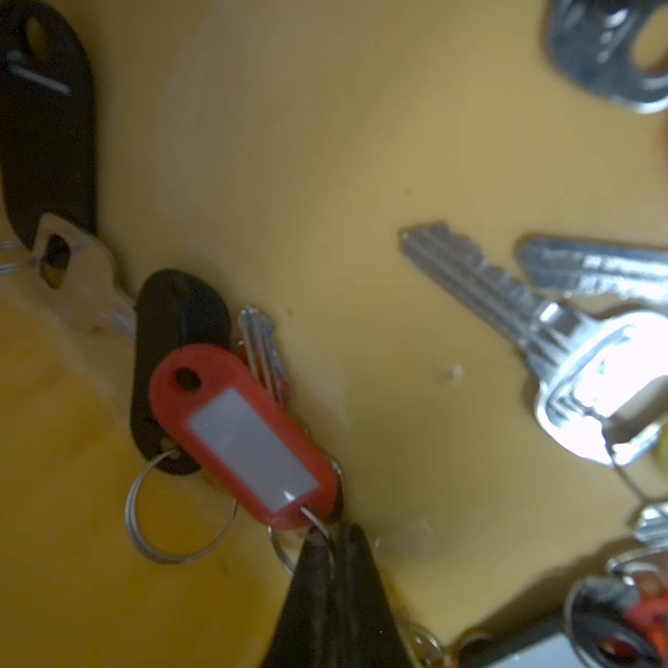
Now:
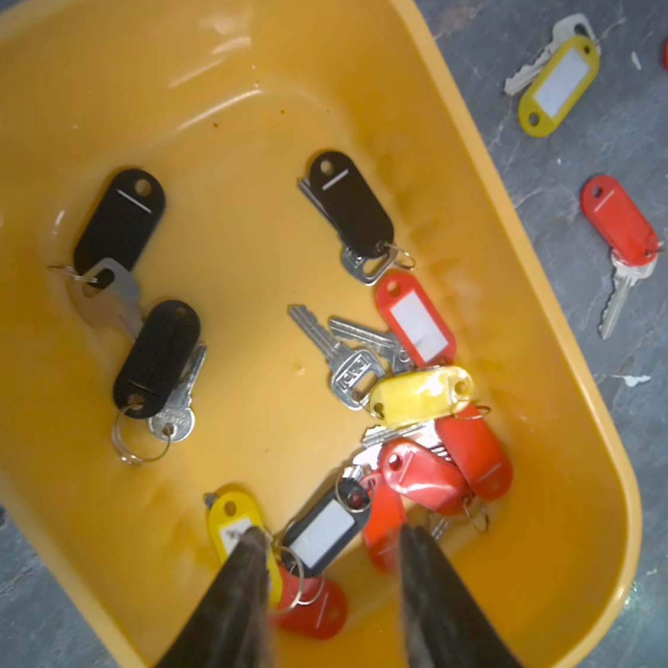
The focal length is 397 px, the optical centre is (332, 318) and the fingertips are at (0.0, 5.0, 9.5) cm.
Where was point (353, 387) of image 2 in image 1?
[606, 412]
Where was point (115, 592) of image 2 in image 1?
out of view
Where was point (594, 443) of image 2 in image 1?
out of view
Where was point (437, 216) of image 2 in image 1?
out of view
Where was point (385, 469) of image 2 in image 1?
out of view
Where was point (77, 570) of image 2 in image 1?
out of view
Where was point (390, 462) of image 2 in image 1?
out of view
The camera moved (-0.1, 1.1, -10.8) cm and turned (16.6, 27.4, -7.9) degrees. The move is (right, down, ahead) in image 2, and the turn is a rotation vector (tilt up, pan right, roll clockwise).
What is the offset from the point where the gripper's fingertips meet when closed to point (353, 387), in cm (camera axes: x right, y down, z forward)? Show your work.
In image 1: (606, 412)
Lens distortion: small
Without the rotation = (606, 412) rotated by (-16.6, -27.4, 7.9) degrees = (377, 541)
Parallax in y = 541 - 387 = 154 px
Pixels from centre = 541 - 318 = 223 px
Depth = (focal length * move down - pixels from centre * move ahead) / parallax = (397 * 1.1 - 223 * (-10.8)) / 154 = (436.7 - (-2408.4)) / 154 = 2845.1 / 154 = 18.5 cm
Right of the camera ≈ 1.0 cm
Down from the camera ≈ 3.0 cm
Offset = (right, down, depth) - fingertips = (1.0, 3.0, 18.5) - (0.0, 5.0, 9.5) = (1.0, -2.0, 9.0) cm
Between the fingers? no
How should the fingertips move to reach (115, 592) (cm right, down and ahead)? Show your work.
In image 1: out of view, so can't triangulate
Estimated depth ≈ 12.7 cm
Right of the camera ≈ -7.0 cm
Down from the camera ≈ 8.2 cm
Offset = (right, down, depth) - fingertips = (-7.0, 8.2, 12.7) - (0.0, 5.0, 9.5) = (-7.0, 3.2, 3.2) cm
Between the fingers? no
